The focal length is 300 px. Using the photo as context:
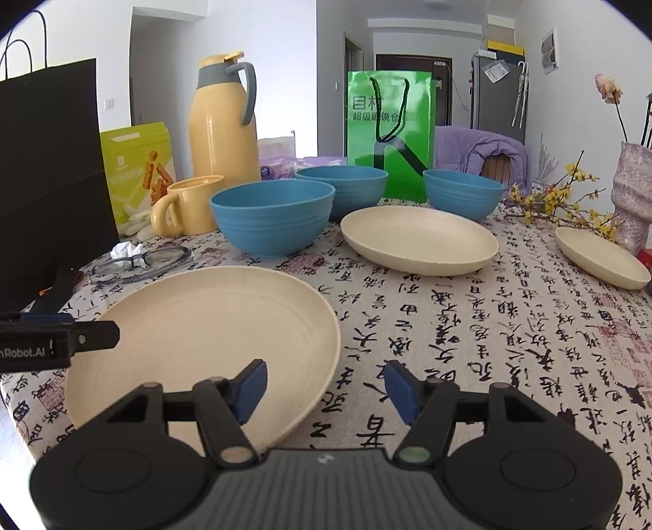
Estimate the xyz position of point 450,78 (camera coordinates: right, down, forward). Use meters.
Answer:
(1.867, -3.268, 3.436)

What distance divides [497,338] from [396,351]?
3.56 inches

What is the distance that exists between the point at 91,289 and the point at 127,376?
0.214 metres

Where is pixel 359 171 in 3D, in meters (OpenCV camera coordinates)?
(0.058, -0.219, 0.505)

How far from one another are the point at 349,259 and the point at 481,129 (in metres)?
2.991

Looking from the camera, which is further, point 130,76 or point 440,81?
point 440,81

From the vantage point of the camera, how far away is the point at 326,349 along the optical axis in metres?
0.179

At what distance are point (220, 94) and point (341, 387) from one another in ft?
1.780

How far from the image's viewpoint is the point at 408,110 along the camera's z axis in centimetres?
49.2

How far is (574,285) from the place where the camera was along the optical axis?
29.4 cm

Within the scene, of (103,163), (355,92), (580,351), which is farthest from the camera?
(355,92)

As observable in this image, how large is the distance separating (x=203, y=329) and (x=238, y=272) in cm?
6.0

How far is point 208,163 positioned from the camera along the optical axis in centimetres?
50.9

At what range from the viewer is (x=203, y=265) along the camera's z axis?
0.336m

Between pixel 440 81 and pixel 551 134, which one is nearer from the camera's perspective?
pixel 551 134

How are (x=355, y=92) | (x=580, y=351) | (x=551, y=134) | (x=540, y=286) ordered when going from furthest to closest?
(x=551, y=134) → (x=355, y=92) → (x=540, y=286) → (x=580, y=351)

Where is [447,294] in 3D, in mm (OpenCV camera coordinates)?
(117, 0, 279)

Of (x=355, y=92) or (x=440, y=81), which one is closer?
(x=355, y=92)

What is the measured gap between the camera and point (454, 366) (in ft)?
0.648

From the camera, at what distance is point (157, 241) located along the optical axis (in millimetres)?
415

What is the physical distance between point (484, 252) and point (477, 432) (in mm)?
251

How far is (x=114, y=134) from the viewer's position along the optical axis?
386 millimetres

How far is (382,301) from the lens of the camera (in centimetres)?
27.1
